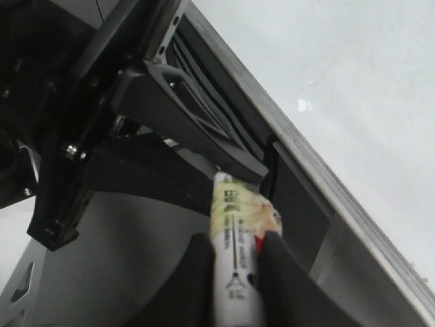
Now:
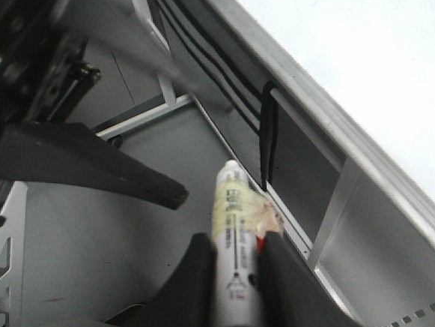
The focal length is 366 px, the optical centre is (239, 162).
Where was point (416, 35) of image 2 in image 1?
[392, 119]
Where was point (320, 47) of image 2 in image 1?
[316, 119]
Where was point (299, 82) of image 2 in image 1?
[298, 146]
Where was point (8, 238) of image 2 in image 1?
[31, 263]
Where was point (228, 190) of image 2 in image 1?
moved
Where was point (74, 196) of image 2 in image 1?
hidden
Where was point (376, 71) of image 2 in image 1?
[361, 144]
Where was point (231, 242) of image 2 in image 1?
moved
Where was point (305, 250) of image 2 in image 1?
hidden
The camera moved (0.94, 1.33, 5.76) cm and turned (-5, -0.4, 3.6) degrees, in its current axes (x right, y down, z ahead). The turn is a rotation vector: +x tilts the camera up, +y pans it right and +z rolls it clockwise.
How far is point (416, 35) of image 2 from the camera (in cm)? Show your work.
In image 1: (392, 119)
Lens distortion: small
With the camera's turn undone = (392, 119) rotated by (5, 0.4, -3.6) degrees = (393, 76)
Shift in y = 76 − 35 = 41 px
Pixels from centre = 76 − 162 = -86 px
Depth = (focal length × move down − pixels from centre × move ahead) / shift = (366 × 1.33 − (-86) × 5.76) / 41 = (486.78 − (-495.36)) / 41 = 982.14 / 41 = 24.0 cm
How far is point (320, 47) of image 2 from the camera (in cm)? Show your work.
In image 1: (316, 119)
Lens distortion: small
With the camera's turn undone = (316, 119) rotated by (5, 0.4, -3.6) degrees = (316, 81)
Shift in y = 81 − 47 = 34 px
Pixels from centre = 81 − 162 = -81 px
Depth = (focal length × move down − pixels from centre × move ahead) / shift = (366 × 1.33 − (-81) × 5.76) / 34 = (486.78 − (-466.56)) / 34 = 953.34 / 34 = 28.0 cm
